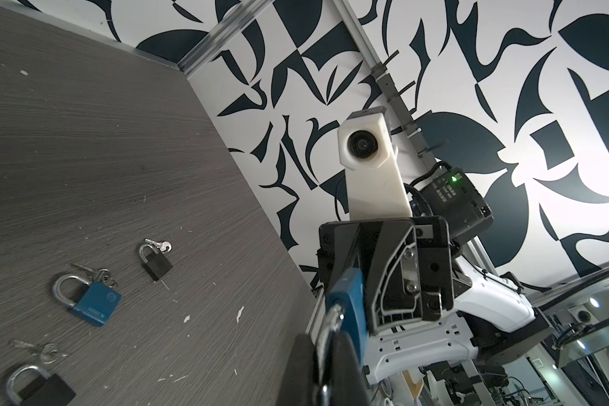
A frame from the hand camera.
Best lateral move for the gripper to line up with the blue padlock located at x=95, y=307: left.
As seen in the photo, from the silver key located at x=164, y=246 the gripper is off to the right.
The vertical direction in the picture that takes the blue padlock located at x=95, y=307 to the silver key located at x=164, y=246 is up.
